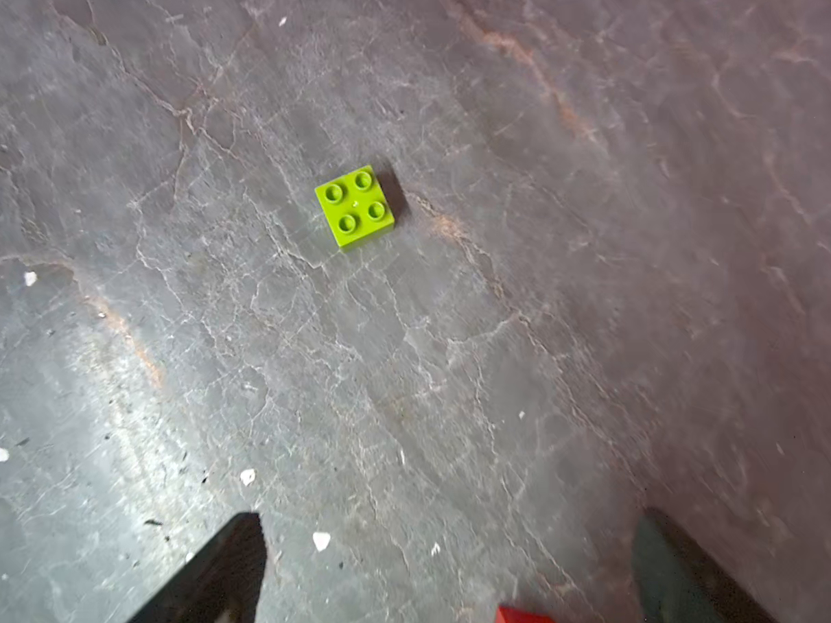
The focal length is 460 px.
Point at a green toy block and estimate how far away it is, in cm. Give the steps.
Location: (355, 208)
Edge pixels: (327, 219), (383, 194)
Span in the image = √((383 - 327)² + (219 - 194)²) = 61 px
True span ≈ 3.1 cm
Depth = focal length · true span / span in the image = 460 · 3.1 / 61 = 23.4 cm
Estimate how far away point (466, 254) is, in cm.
26.4
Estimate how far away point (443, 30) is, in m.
0.28
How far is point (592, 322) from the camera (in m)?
0.27
